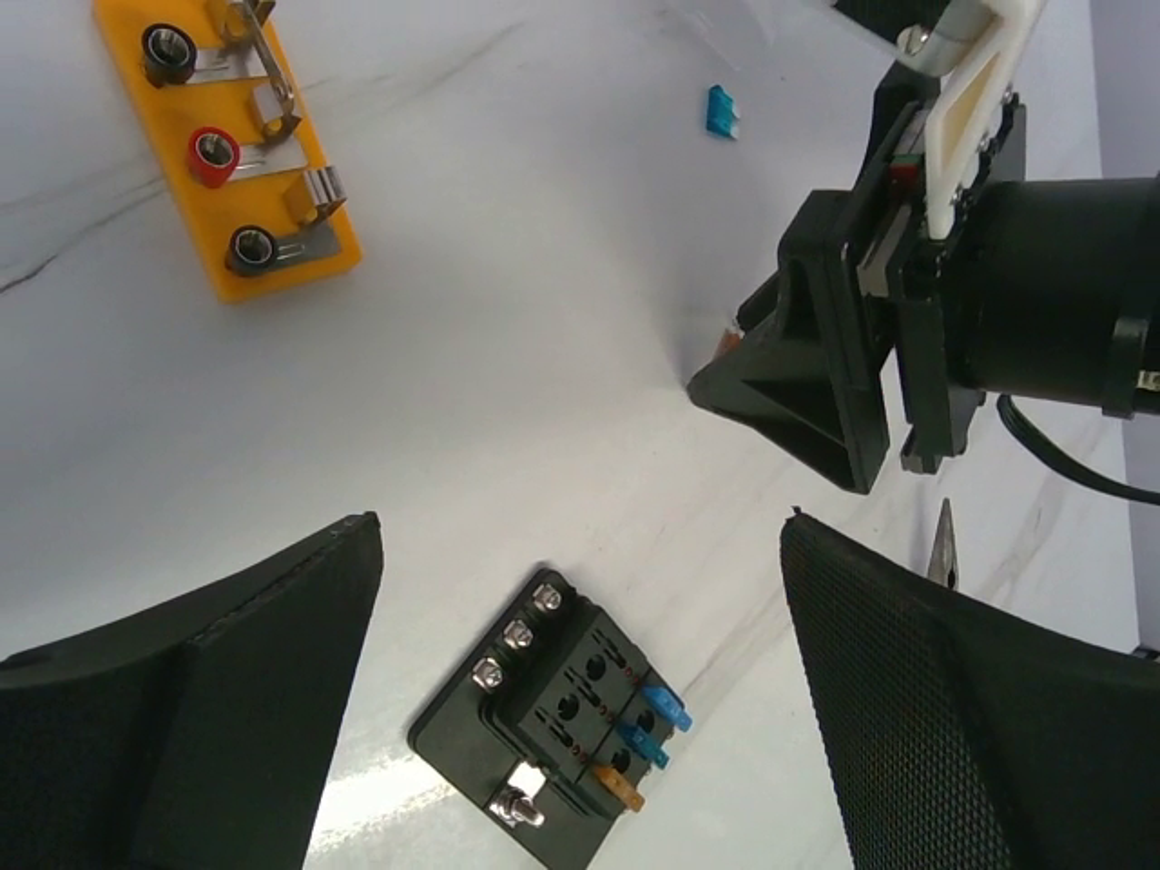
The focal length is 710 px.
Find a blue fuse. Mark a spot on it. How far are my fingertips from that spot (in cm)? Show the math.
Where the fingertips would meet: pixel (550, 524), depth ≈ 15.0 cm
Blue fuse: pixel (658, 696), depth ≈ 22.8 cm
Ahead = object depth − fingertip depth = 22.8 − 15.0 = 7.8 cm
Right of the fingertips ≈ 3.2 cm
Down from the fingertips ≈ 6.5 cm
Straight-line distance = √(ahead² + right² + down²) = √(7.8² + 3.2² + 6.5²) = 10.6 cm
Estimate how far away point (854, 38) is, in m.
0.360
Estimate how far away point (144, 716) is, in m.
0.073
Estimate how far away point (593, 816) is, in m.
0.232
